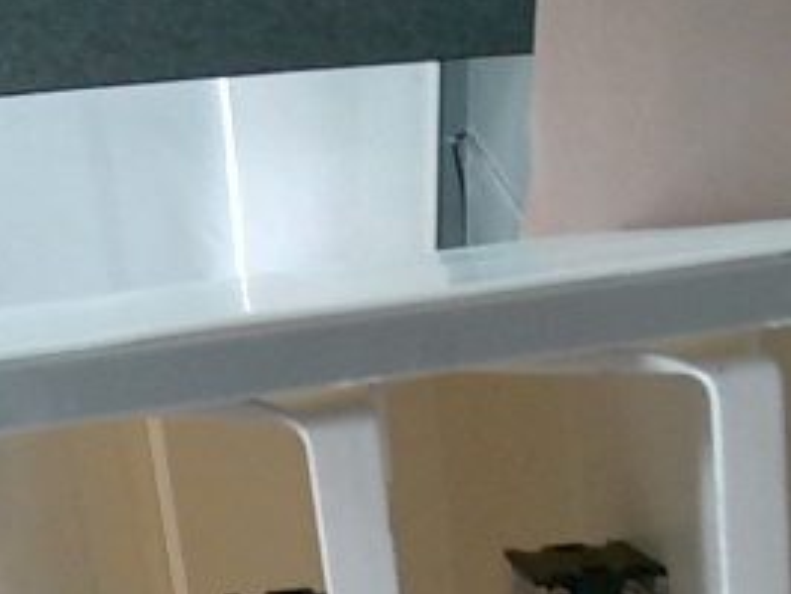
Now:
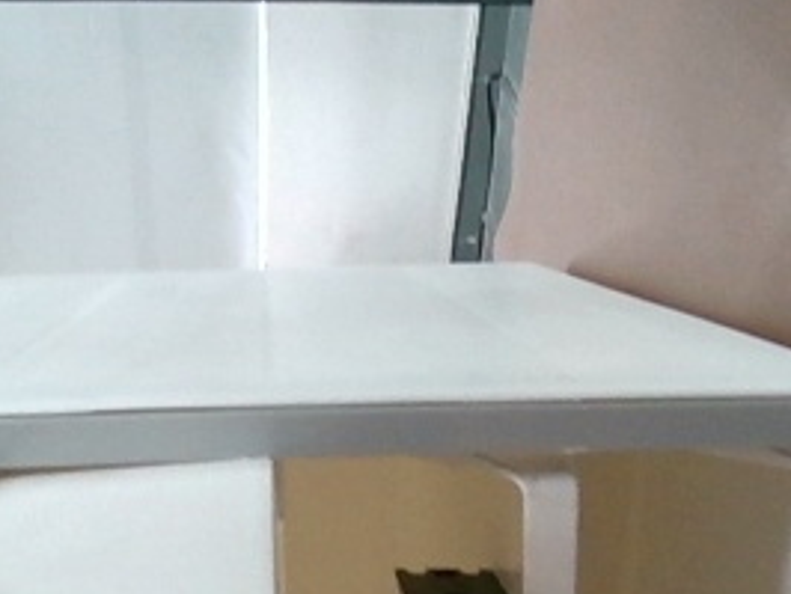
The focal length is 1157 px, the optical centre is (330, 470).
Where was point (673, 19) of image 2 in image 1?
out of view
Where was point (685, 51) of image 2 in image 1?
out of view
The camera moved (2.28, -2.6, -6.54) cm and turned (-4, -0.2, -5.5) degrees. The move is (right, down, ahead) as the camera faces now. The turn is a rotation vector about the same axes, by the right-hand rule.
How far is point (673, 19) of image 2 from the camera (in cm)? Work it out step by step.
In image 1: out of view, so can't triangulate
Depth by eye ≈ 42.8 cm
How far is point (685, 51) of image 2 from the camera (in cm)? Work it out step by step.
In image 1: out of view, so can't triangulate
Depth by eye ≈ 41.6 cm
